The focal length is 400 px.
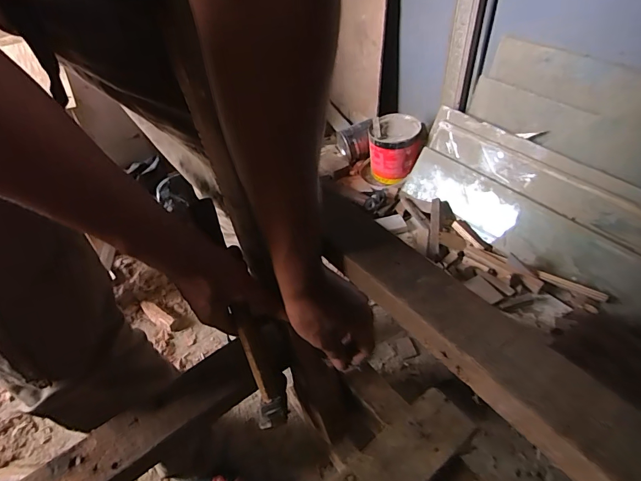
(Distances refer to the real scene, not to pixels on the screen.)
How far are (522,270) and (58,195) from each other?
0.91 metres

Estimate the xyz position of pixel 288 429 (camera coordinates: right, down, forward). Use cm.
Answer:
(-6.2, 36.1, 76.6)

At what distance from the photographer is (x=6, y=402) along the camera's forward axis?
0.83 metres

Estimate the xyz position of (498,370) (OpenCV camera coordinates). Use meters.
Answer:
(0.114, 0.083, 0.256)

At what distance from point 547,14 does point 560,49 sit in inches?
3.73

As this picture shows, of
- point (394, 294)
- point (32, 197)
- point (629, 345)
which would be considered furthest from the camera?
point (629, 345)

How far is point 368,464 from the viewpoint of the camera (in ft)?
1.26

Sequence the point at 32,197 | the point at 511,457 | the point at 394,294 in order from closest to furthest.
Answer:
the point at 32,197, the point at 394,294, the point at 511,457

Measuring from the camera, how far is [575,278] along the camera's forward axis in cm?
88.4

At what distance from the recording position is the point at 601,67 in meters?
0.89

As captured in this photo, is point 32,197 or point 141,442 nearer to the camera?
point 32,197

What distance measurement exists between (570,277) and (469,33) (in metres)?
0.64

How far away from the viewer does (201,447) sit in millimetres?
643

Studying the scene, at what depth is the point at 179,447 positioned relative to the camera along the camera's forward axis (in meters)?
0.62

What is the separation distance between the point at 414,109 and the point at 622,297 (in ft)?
2.52

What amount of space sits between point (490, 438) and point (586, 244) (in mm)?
478

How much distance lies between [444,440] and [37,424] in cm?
82.0

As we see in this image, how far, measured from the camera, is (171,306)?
977 mm

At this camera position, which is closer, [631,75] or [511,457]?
[511,457]

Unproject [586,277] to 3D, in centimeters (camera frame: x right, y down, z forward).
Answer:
(57.7, 8.1, 87.0)

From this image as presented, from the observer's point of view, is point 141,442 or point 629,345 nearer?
point 141,442

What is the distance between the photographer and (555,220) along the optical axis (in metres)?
0.92

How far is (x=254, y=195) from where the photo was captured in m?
0.31
